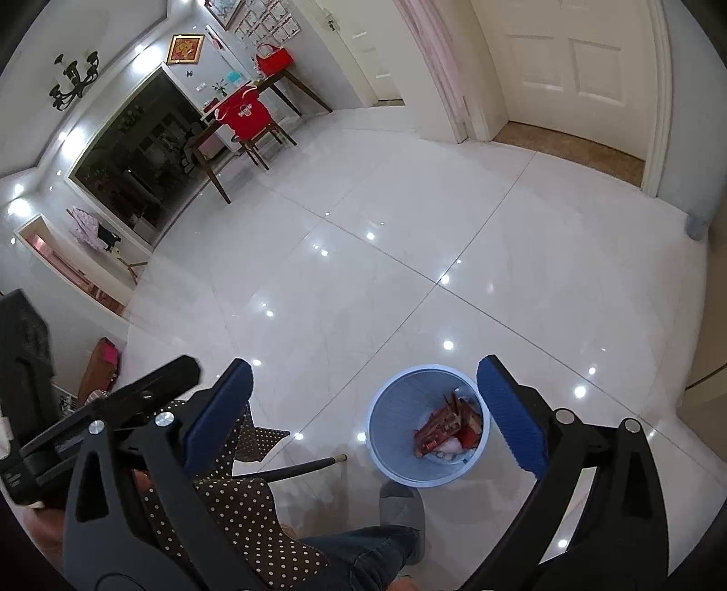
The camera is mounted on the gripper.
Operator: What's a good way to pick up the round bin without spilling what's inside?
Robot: Grip the rim and keep it upright.
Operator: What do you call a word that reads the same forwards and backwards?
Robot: A palindrome
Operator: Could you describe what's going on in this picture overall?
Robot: This is a tilted view of a bright home interior with glossy tiles that reflect the ceiling lights. A gripper with blue pads reaches over a round bin holding some rubbish, next to someone's foot in a grey slipper. Farther back there are doors, a dark wooden table with something red on a chair, and framed pictures on the wall.
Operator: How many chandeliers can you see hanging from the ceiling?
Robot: There is one dark chandelier.
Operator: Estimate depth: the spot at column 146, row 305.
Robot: It's about 7.9 feet away.
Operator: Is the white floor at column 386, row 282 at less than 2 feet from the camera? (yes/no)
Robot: No
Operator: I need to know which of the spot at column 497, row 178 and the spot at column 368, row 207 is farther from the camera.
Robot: That's the spot at column 368, row 207.
